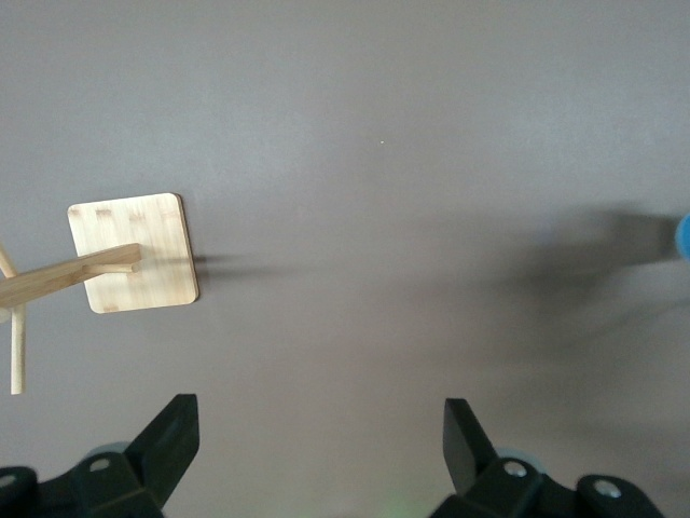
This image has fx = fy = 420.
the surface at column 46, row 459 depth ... 26.5 in
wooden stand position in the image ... column 134, row 253
